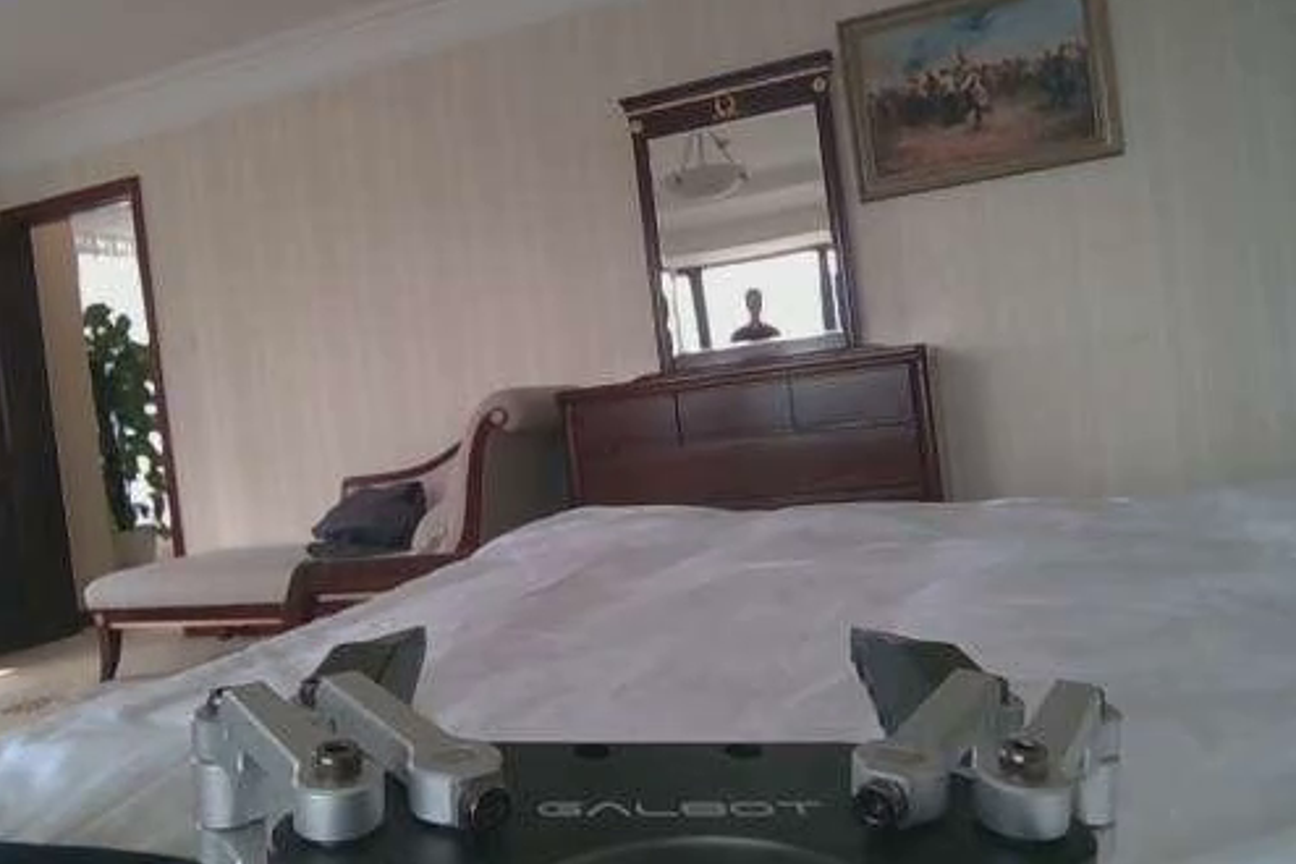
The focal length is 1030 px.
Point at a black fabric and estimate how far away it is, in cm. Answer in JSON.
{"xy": [375, 522], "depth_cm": 357.2}
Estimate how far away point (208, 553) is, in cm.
436.5
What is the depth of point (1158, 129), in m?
3.120
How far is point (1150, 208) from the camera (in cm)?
314.2
